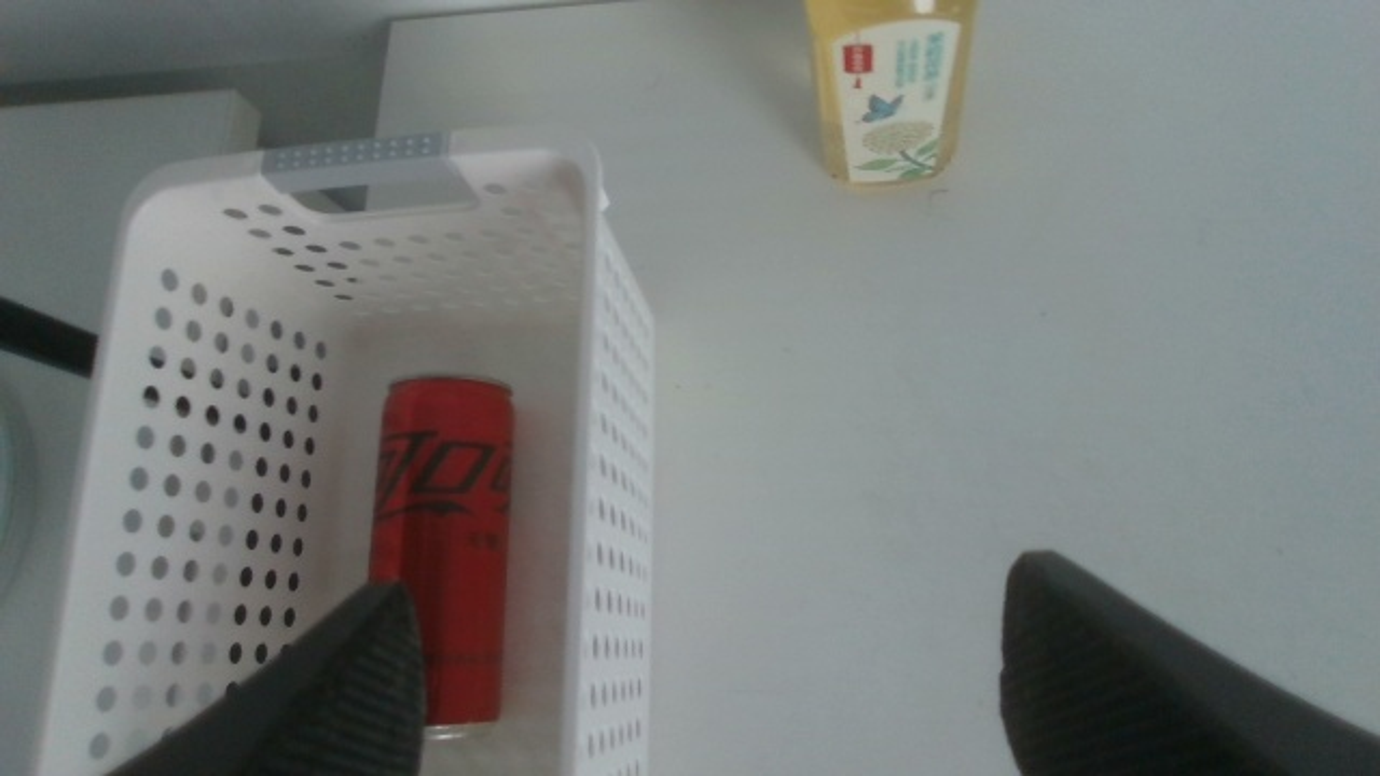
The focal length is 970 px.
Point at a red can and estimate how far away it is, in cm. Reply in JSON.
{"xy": [438, 550], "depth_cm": 38.8}
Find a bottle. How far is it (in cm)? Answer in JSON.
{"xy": [893, 44], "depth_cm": 33.1}
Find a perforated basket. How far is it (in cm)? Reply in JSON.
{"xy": [285, 305], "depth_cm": 43.2}
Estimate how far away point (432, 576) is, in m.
0.39
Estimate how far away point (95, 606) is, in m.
0.32
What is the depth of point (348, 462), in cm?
46.3
